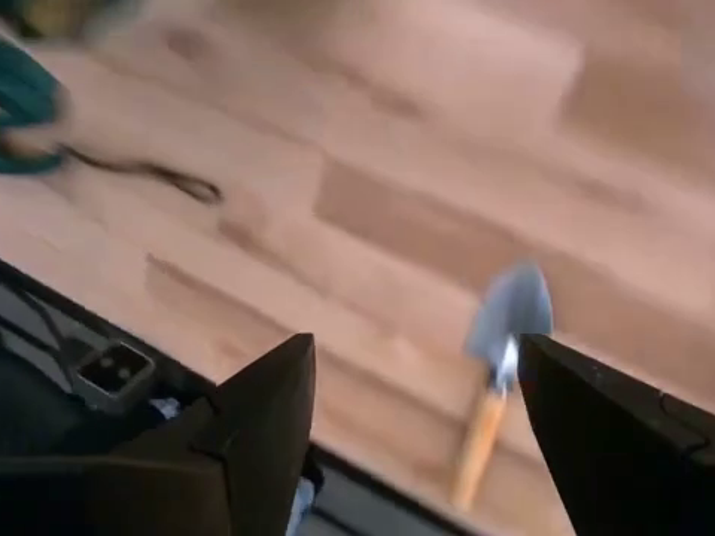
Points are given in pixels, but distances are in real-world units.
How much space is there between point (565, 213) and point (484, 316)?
75mm

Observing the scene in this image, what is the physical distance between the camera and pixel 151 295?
389 mm

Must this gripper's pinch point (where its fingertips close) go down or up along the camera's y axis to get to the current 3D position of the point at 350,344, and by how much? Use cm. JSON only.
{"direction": "down", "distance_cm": 3.3}

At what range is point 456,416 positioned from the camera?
0.316 meters

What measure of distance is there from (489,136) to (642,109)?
0.217 feet

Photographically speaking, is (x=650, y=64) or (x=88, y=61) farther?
(x=88, y=61)

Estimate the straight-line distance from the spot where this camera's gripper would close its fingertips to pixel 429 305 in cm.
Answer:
18.1

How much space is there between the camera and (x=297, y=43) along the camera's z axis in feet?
0.823

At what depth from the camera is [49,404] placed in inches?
45.91

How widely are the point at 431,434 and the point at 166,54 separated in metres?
0.294

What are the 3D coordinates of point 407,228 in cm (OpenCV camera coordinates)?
(2.9, -2.2, 27.1)

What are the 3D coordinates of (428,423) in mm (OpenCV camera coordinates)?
(49, 107, 329)

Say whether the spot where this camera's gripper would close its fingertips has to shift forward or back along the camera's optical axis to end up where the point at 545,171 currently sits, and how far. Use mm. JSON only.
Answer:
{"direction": "forward", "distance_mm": 118}

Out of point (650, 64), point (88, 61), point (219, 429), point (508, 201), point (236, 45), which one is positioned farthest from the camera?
point (88, 61)

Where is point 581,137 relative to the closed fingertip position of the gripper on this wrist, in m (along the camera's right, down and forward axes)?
(0.086, -0.078, 0.105)

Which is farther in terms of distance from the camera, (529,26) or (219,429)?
(529,26)

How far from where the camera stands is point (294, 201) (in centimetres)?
29.4

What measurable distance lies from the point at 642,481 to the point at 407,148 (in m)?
0.209

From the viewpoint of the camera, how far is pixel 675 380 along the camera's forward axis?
24.4 cm

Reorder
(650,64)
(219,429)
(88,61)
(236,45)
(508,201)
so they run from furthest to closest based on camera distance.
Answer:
(88,61), (236,45), (508,201), (650,64), (219,429)

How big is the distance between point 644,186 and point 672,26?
0.066 meters

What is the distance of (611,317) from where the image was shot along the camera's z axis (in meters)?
0.244

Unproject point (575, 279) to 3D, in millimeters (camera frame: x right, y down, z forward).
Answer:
(113, 6, 243)

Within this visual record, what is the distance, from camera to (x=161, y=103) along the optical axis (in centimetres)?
30.3

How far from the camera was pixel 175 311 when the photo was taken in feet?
1.266

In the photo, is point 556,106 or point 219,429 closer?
point 219,429

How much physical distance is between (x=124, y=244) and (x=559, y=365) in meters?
0.361
